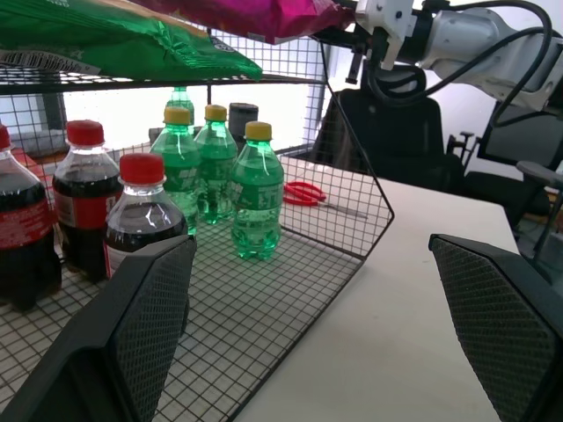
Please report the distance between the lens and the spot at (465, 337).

The spot at (465, 337) sits about 0.084 m away.

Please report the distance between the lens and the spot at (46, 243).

The spot at (46, 243) sits about 0.288 m away.

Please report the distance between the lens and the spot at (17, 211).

The spot at (17, 211) sits about 0.262 m away.

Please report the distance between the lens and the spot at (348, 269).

The spot at (348, 269) sits about 0.415 m away.

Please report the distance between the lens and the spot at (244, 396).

The spot at (244, 396) sits about 0.249 m away.

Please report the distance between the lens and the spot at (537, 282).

The spot at (537, 282) sits about 0.068 m away.

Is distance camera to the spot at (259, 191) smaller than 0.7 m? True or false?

true

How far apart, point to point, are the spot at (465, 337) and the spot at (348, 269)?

Roughly 0.335 m.

